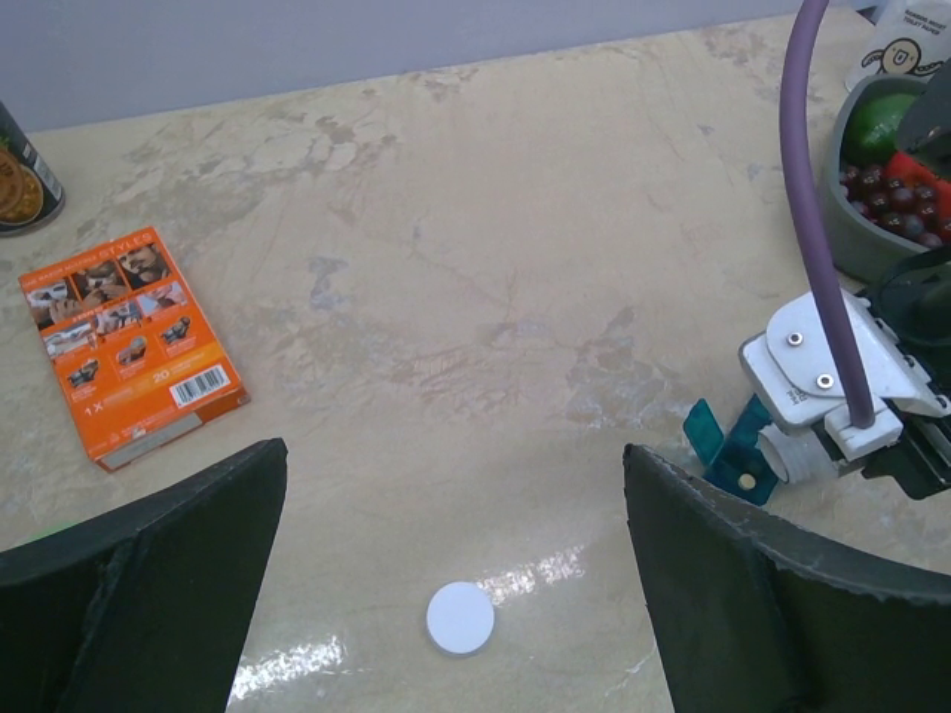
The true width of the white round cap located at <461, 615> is 4 cm.
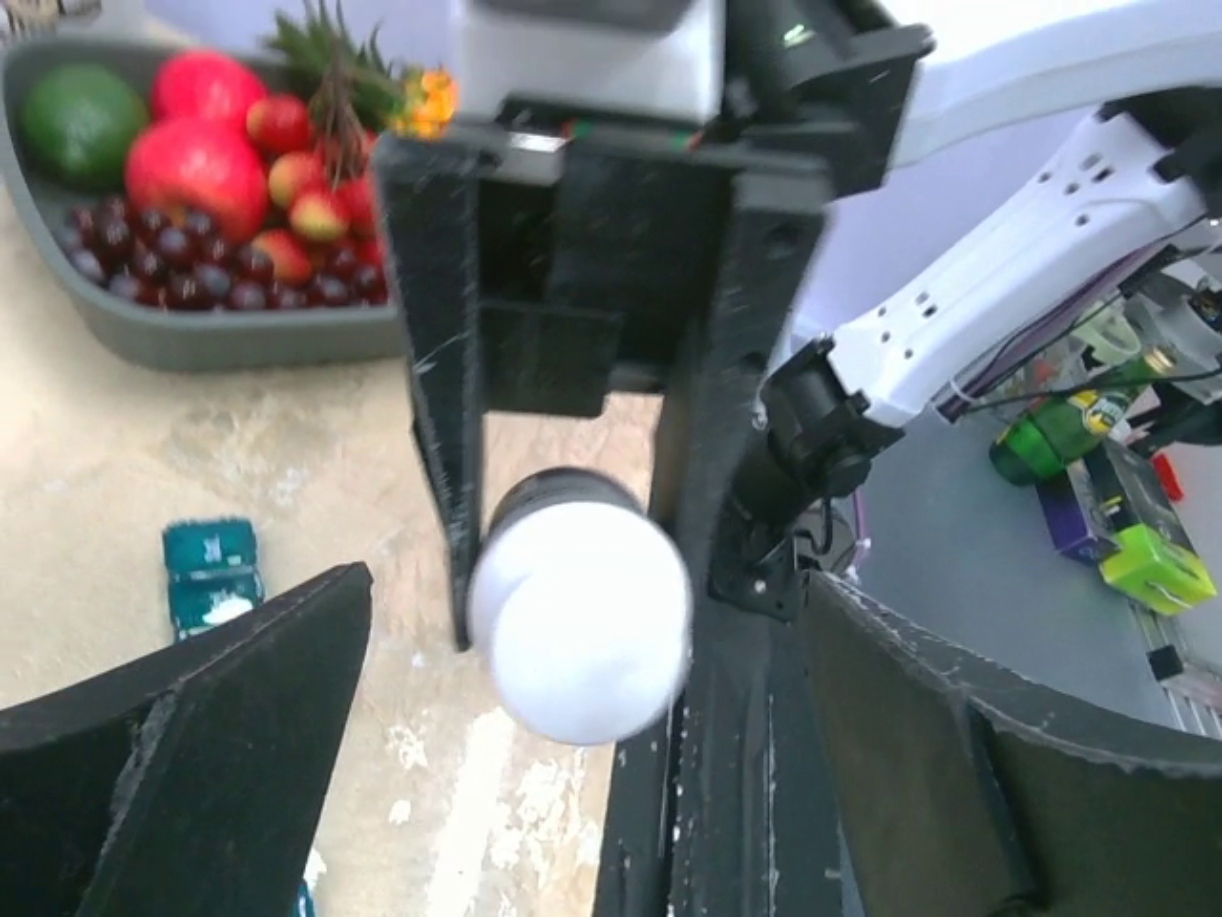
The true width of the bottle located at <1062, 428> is 5 cm.
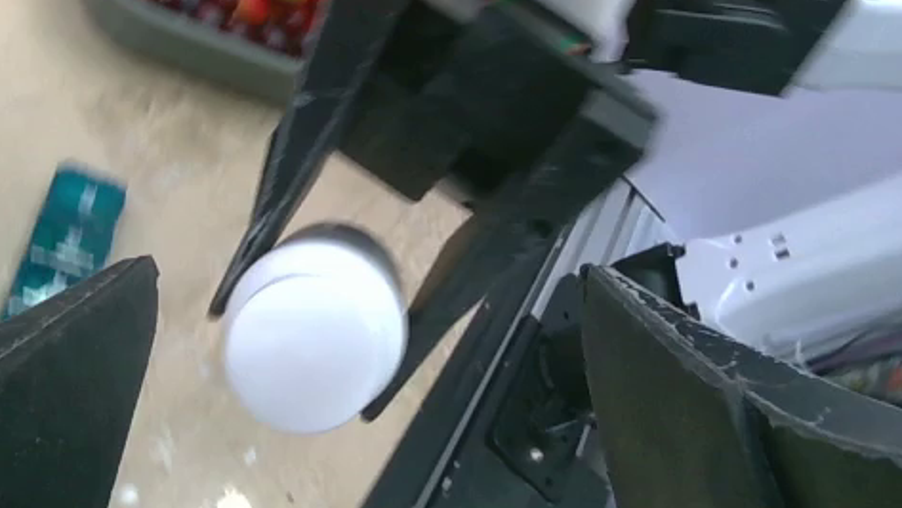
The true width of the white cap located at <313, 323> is 5 cm.
